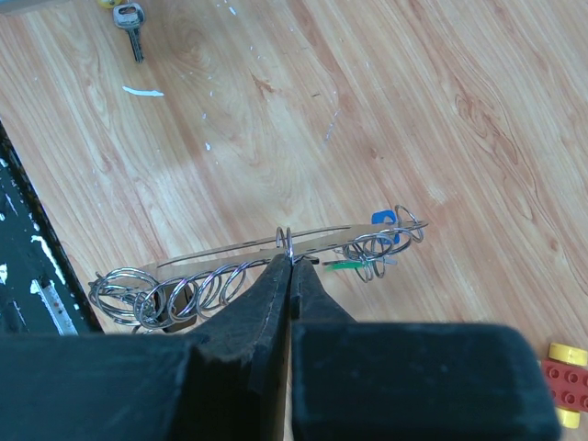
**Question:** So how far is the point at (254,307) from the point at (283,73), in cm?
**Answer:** 29.0cm

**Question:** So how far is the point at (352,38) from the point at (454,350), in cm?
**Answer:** 36.7cm

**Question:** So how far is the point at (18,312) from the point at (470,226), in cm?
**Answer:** 37.3cm

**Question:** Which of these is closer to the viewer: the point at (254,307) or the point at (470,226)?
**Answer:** the point at (254,307)

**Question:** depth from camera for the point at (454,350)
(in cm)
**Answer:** 3.3cm

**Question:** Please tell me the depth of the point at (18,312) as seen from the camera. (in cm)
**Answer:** 30.7cm

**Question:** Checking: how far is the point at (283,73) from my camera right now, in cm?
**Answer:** 34.4cm

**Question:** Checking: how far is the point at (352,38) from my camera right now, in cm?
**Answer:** 35.2cm

